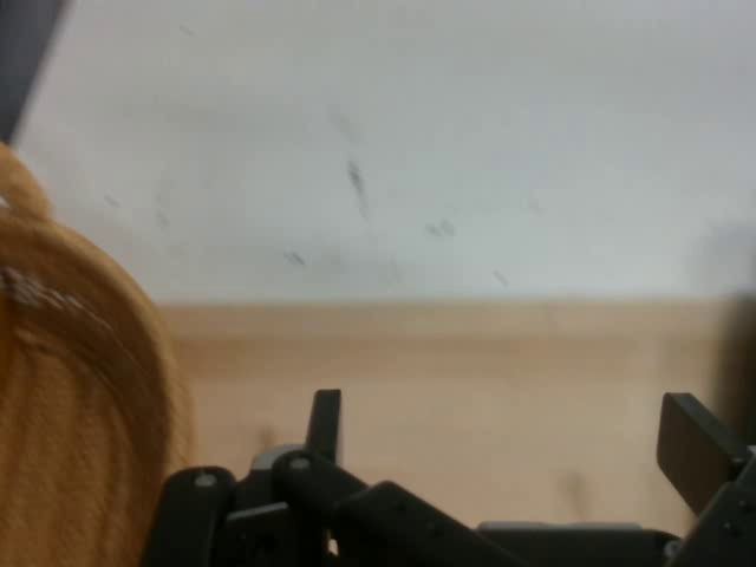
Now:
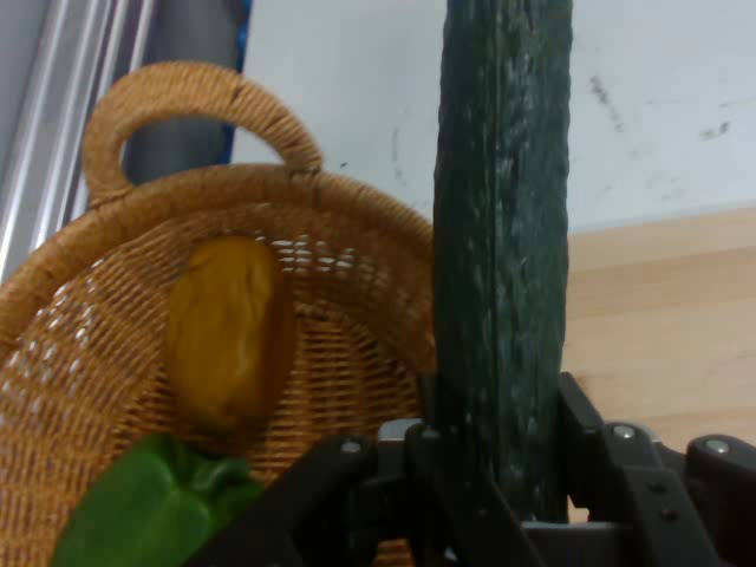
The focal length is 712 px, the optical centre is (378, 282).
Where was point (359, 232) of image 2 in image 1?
[82, 278]
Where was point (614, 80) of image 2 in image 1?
[366, 168]
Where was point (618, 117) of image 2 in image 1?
[363, 202]
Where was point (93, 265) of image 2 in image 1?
out of view
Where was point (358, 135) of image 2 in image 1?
[127, 172]
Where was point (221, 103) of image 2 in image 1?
out of view
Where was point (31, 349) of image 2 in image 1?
out of view
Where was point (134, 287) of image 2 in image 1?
out of view
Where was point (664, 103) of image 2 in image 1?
[403, 197]
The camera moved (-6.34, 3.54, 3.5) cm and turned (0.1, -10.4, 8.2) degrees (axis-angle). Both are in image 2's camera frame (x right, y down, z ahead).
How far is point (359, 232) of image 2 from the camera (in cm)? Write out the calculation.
Match in image 1: (82, 278)
Lens distortion: small
With the camera's turn undone = (82, 278) rotated by (-0.1, 10.4, -8.2) degrees = (226, 310)
Parallax in x = 226 - 359 = -133 px
Pixels from centre = 226 - 378 = -152 px
Depth = (focal length × move right - pixels from centre × move ahead) / parallax = (712 × (-6.34) - (-152) × 3.5) / (-133) = (-4514.08 - (-532)) / (-133) = -3982.08 / (-133) = 29.9 cm
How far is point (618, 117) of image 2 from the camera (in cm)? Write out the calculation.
Match in image 1: (363, 202)
Lens distortion: small
With the camera's turn undone = (363, 202) rotated by (-0.1, 10.4, -8.2) degrees = (481, 196)
Parallax in x = 481 - 618 = -137 px
Pixels from centre = 481 - 378 = 103 px
Depth = (focal length × move right - pixels from centre × move ahead) / parallax = (712 × (-6.34) - 103 × 3.5) / (-137) = (-4514.08 - 360.5) / (-137) = -4874.58 / (-137) = 35.6 cm
